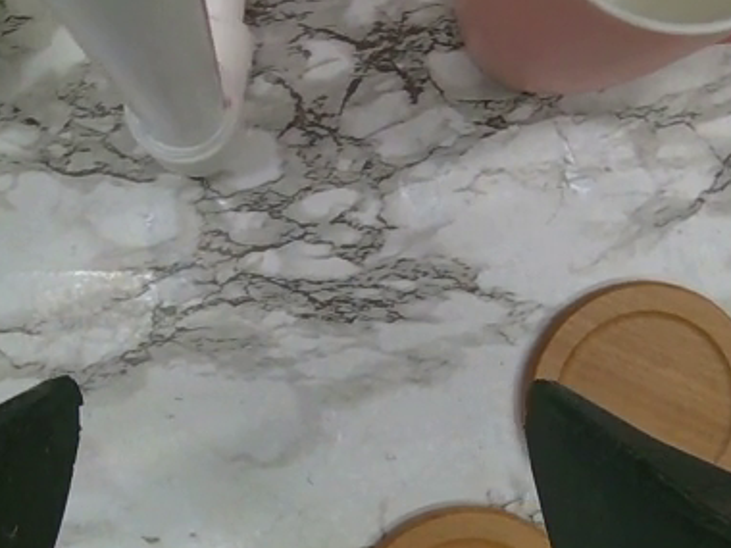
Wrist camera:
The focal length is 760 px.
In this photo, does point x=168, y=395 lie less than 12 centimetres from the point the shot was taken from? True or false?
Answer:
false
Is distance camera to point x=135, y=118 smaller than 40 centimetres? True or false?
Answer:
true
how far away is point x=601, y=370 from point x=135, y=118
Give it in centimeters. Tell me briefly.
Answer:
A straight line from point x=135, y=118 to point x=601, y=370 would be 18.2 centimetres long.
